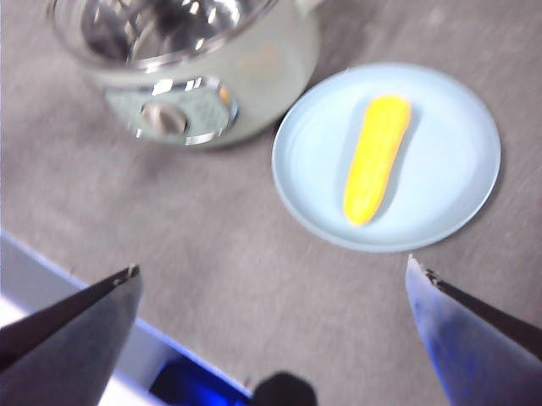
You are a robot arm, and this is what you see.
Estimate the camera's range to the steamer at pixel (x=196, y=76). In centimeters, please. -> Approx. 31.7 cm.
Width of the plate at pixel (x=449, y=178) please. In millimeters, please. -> Approx. 204 mm.
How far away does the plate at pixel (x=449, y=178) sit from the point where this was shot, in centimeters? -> Approx. 35.1 cm.
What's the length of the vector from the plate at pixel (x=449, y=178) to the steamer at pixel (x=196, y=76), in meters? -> Approx. 0.242 m.
